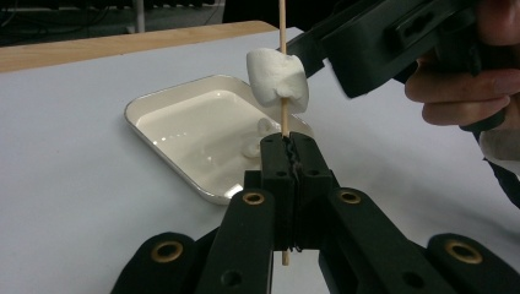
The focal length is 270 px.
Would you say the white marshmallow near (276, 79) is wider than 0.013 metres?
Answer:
yes
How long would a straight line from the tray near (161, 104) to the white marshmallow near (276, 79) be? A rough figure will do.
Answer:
Just about 18 centimetres.
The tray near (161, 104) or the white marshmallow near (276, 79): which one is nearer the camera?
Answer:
Going with the white marshmallow.
